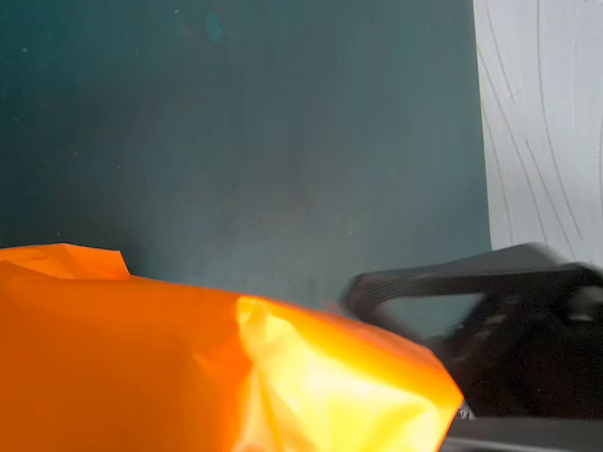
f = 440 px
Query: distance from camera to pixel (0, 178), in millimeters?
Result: 149 mm.
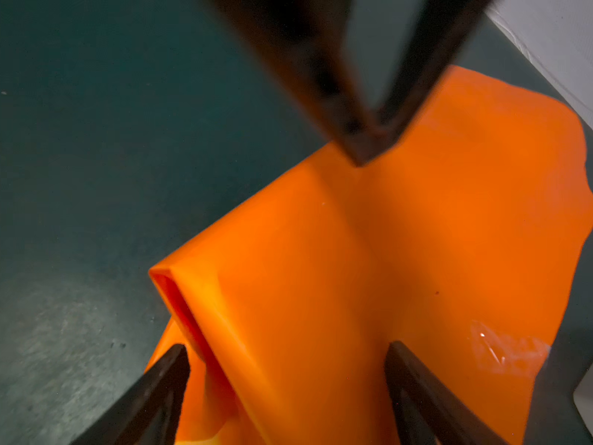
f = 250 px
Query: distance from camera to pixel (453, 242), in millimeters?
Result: 137 mm.
